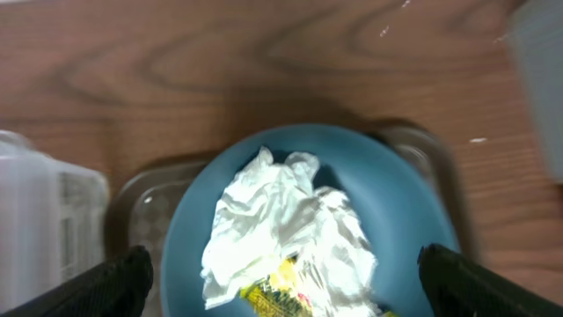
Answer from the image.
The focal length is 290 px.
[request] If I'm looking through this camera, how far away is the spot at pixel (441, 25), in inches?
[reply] 11.3in
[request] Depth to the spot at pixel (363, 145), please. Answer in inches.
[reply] 8.6in
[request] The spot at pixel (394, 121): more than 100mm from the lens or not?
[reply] yes
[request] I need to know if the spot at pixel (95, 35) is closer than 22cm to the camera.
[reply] no
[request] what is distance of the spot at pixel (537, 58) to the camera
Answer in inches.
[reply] 10.0in
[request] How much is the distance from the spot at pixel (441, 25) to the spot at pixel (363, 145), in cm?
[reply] 17.2cm
